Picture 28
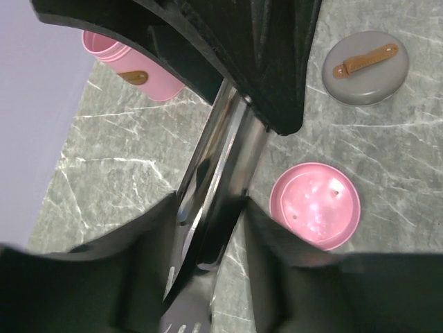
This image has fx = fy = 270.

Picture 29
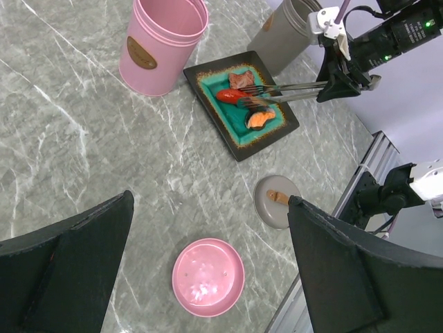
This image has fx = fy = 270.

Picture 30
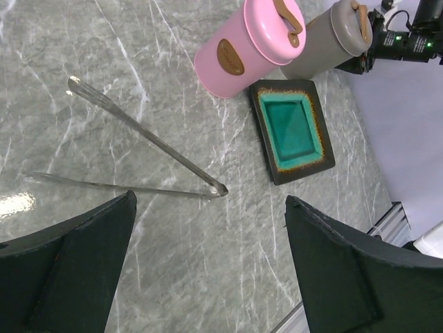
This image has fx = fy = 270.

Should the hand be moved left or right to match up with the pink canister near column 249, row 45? right
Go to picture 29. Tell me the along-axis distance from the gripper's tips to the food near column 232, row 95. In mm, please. 375 mm
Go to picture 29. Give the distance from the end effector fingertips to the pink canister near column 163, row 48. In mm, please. 307 mm
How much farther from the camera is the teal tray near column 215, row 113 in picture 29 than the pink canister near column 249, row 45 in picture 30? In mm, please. 152 mm
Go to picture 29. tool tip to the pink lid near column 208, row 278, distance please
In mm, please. 318 mm
